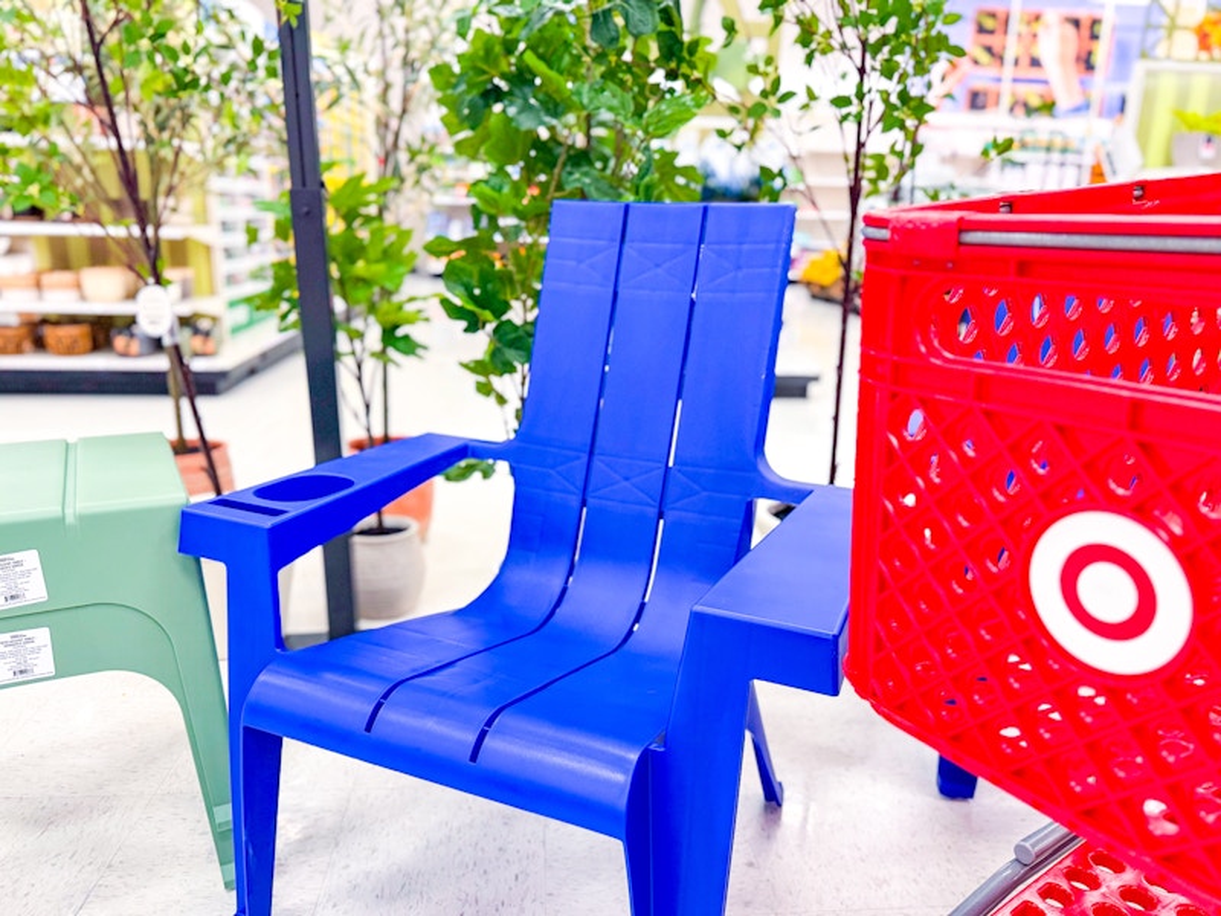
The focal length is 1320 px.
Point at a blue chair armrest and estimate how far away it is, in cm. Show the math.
Position in the image: (316, 499)
Endpoints: (179, 548), (502, 445)
Size in pixels = sqrt((502 - 179)^2 + (548 - 445)^2) = 339 px
Actual size: about 48.9 cm
Depth = focal length * actual size / size in pixels = 1320 * 48.9 / 339 = 190.4 cm
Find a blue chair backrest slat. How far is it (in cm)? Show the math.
Position in the image: (721, 412)
Endpoints: (675, 654), (757, 208)
Size in pixels = sqrt((757 - 675)^2 + (654 - 208)^2) = 453 px
Actual size: about 74.2 cm
Depth = focal length * actual size / size in pixels = 1320 * 74.2 / 453 = 216.2 cm
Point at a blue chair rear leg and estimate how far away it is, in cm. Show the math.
Position in the image: (763, 753)
Endpoints: (751, 684), (777, 806)
Size in pixels = sqrt((777 - 751)^2 + (806 - 684)^2) = 125 px
Actual size: about 21.2 cm
Depth = focal length * actual size / size in pixels = 1320 * 21.2 / 125 = 223.9 cm
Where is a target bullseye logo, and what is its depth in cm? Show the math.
Position in the image: (1111, 593)
Endpoints: (1047, 528), (1174, 657)
Size in pixels = sqrt((1174 - 1047)^2 + (657 - 528)^2) = 181 px
Actual size: about 17.5 cm
Depth = focal length * actual size / size in pixels = 1320 * 17.5 / 181 = 127.6 cm
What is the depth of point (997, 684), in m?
1.354
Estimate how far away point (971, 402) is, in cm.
131.1
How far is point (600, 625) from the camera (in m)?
2.131
